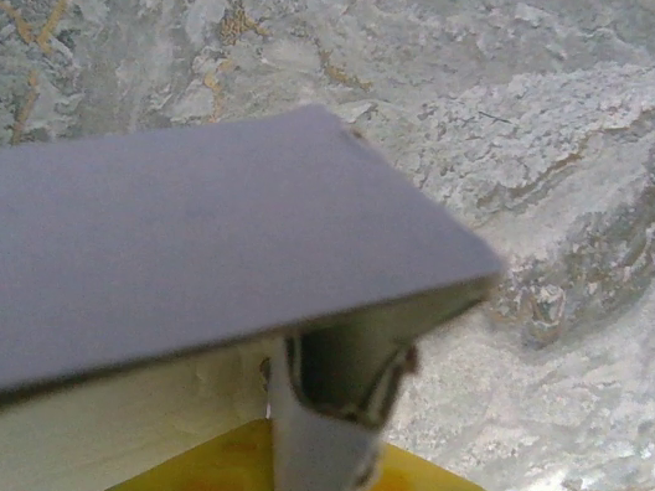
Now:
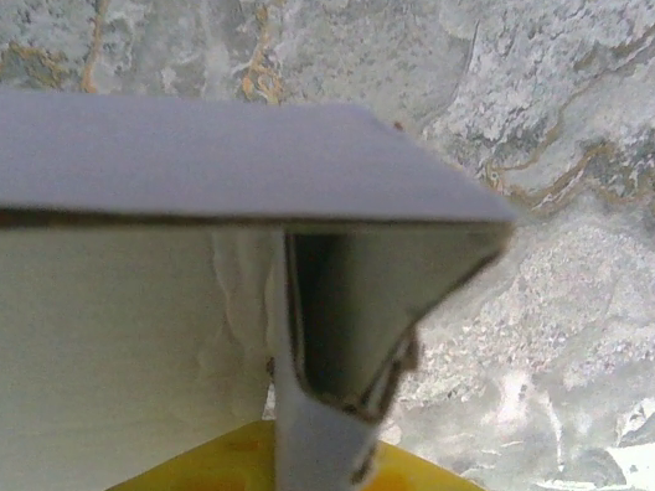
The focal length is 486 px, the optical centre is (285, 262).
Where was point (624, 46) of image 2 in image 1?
[520, 188]
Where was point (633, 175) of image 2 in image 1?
[517, 298]
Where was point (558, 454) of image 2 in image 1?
out of view
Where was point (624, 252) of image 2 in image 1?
[503, 364]
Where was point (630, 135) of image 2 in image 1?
[518, 264]
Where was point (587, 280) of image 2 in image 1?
[469, 389]
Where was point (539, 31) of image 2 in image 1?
[450, 169]
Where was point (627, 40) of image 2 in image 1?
[523, 182]
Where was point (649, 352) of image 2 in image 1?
[514, 450]
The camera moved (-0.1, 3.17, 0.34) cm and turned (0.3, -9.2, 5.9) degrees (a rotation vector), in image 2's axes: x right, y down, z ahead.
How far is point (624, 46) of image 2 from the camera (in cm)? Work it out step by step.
Match in image 1: (520, 188)
Lens distortion: small
Corrected for the turn = (520, 188) rotated by (-0.3, 9.2, -5.9) degrees = (615, 153)
Shift in y = 153 - 46 = 107 px
Pixels from centre = 153 - 262 = -109 px
Depth = (focal length * move down - pixels from centre * move ahead) / shift = (486 * 3.17 - (-109) * 0.34) / 107 = (1540.62 - (-37.06)) / 107 = 1577.68 / 107 = 14.7 cm
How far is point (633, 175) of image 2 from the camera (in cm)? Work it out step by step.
Match in image 1: (517, 298)
Lens distortion: small
Corrected for the turn = (517, 298) rotated by (-0.3, 9.2, -5.9) degrees = (625, 274)
Shift in y = 274 - 175 = 99 px
Pixels from centre = 274 - 262 = 12 px
Depth = (focal length * move down - pixels from centre * move ahead) / shift = (486 * 3.17 - 12 * 0.34) / 99 = (1540.62 - 4.08) / 99 = 1536.54 / 99 = 15.5 cm
